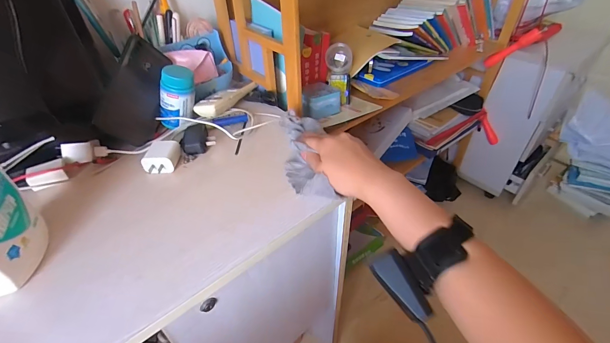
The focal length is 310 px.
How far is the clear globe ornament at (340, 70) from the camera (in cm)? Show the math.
Endpoints: (341, 42), (341, 105)
Real span ~ 13.7 cm
Apparent span = 105 - 42 = 63 px
Depth = focal length * real span / apparent span = 310 * 13.7 / 63 = 67.4 cm
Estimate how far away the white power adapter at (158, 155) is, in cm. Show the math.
Endpoints: (141, 158), (179, 158)
Real span ~ 5.6 cm
Apparent span = 179 - 141 = 38 px
Depth = focal length * real span / apparent span = 310 * 5.6 / 38 = 45.7 cm
